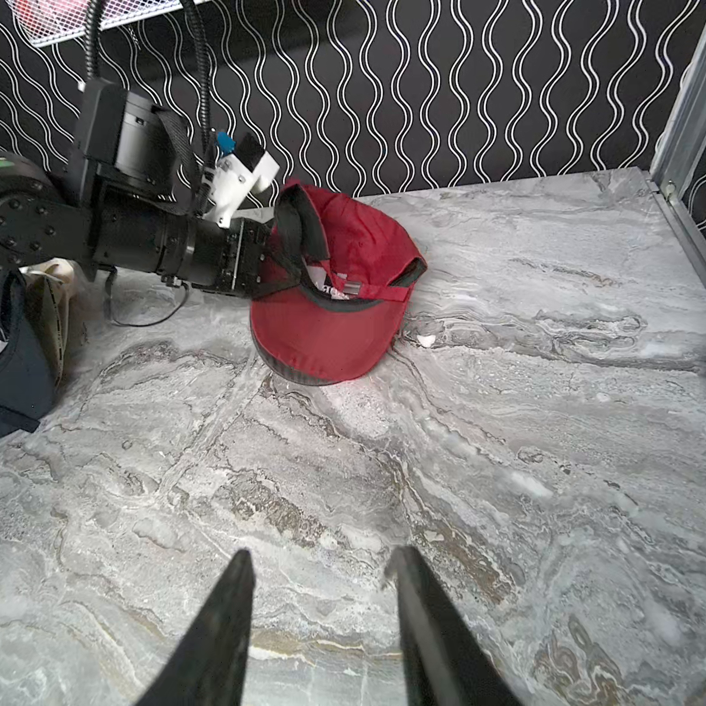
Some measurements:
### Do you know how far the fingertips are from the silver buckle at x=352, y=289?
My estimate: 409 mm.

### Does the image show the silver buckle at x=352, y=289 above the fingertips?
Yes.

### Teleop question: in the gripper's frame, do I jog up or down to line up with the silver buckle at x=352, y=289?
You'd move down.

